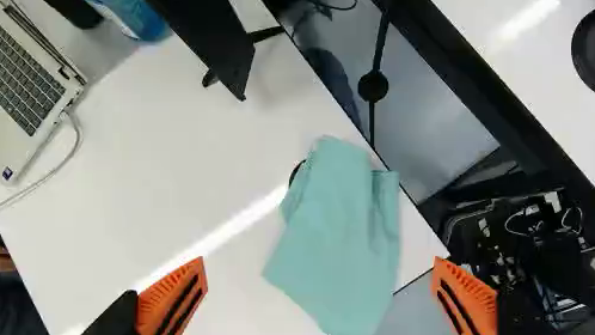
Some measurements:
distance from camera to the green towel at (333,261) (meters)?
That's 0.398 m.
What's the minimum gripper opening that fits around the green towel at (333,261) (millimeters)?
160 mm wide.
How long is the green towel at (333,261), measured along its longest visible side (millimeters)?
Maybe 246 mm.
